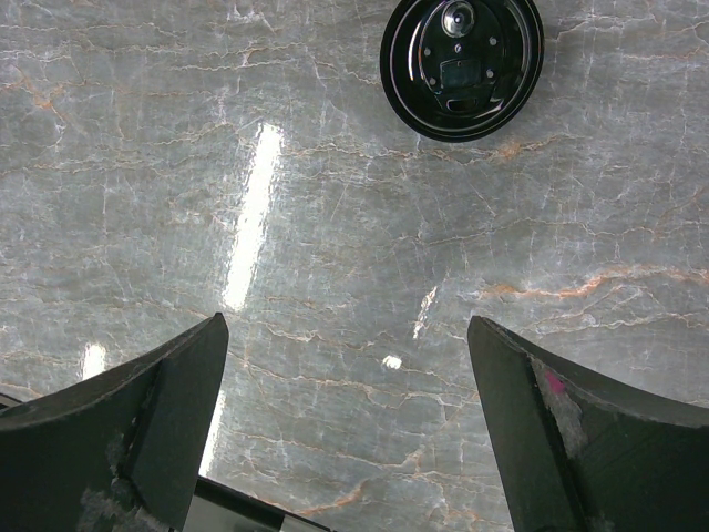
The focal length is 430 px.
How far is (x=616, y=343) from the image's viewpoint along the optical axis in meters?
0.32

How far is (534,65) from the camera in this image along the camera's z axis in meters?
0.23

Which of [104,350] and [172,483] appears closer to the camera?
[172,483]

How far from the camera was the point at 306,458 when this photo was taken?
1.285 feet

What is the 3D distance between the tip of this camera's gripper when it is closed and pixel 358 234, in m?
0.19

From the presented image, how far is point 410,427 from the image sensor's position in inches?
14.34

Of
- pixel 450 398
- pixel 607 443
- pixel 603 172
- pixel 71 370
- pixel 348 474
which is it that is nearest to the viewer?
pixel 607 443

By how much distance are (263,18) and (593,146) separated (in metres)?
0.24

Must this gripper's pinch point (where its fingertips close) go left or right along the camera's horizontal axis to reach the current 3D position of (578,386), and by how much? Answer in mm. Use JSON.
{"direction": "right", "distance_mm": 47}

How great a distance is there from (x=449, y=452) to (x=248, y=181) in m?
0.28

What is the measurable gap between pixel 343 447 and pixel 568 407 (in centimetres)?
33.1

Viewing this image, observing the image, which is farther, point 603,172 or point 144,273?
point 144,273

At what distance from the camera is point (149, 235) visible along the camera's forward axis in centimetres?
36.1

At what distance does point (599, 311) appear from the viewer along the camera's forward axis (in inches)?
12.30

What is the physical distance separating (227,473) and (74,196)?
28.7 centimetres

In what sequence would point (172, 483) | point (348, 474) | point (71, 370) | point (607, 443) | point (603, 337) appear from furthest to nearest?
1. point (71, 370)
2. point (348, 474)
3. point (603, 337)
4. point (172, 483)
5. point (607, 443)

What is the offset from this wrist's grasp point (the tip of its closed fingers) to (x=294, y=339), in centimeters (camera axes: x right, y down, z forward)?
(-4.7, 4.0, 21.3)

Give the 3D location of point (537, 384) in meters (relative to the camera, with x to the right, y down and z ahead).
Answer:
(0.041, 0.026, 0.096)

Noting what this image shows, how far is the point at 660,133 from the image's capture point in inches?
10.89

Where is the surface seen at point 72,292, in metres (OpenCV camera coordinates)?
(-0.254, 0.023, 0.390)

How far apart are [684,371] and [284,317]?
0.998 feet

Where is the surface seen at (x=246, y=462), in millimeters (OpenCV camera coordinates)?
(-100, 184, 405)

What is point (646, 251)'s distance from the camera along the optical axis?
29.6 cm

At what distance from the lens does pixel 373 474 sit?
38.3 centimetres

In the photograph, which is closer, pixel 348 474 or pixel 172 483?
pixel 172 483

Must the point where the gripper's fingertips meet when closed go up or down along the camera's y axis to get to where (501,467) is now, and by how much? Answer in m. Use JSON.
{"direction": "down", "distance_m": 0.035}

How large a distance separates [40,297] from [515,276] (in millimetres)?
418
